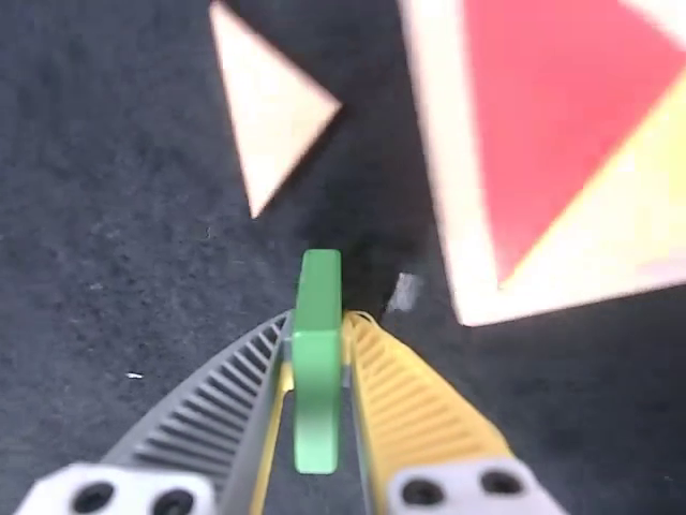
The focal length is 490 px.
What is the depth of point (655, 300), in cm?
14.3
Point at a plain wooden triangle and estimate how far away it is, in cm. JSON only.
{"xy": [270, 107], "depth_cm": 11.4}
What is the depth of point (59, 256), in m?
0.137
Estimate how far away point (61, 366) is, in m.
0.153
